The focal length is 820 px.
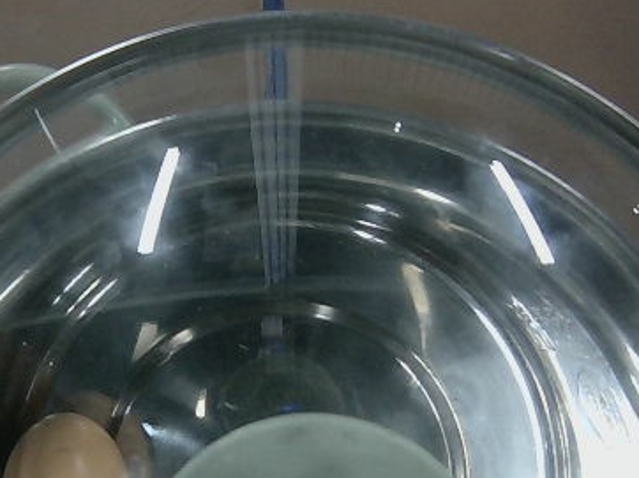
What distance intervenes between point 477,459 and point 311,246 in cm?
10.1

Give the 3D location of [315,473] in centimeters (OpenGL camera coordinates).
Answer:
(-0.1, -4.5, -15.6)

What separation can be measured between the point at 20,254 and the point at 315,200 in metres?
0.085

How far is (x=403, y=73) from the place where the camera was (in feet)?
0.666

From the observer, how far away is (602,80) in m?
0.348

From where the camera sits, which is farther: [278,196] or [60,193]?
[278,196]

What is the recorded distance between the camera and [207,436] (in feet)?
0.946

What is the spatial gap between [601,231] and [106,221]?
131mm

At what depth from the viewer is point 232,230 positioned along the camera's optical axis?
0.253 meters

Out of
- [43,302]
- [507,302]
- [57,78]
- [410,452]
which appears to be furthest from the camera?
[507,302]

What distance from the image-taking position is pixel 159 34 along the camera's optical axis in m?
0.191

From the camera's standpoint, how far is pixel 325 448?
161 mm

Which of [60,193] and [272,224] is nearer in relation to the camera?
[60,193]

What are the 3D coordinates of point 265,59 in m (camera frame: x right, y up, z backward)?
(-0.013, 0.043, -0.201)

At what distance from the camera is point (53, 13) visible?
1.097ft

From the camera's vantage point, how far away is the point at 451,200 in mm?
229

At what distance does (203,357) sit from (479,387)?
96mm

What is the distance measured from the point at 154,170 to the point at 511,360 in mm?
133

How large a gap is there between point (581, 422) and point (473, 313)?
0.154 feet

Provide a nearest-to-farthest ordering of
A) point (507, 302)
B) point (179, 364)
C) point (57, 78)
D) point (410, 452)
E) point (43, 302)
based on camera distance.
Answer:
1. point (410, 452)
2. point (57, 78)
3. point (43, 302)
4. point (507, 302)
5. point (179, 364)

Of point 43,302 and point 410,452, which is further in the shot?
point 43,302

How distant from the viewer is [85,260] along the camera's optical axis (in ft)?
0.775

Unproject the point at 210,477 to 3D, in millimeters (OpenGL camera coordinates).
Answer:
(-22, -48, -160)
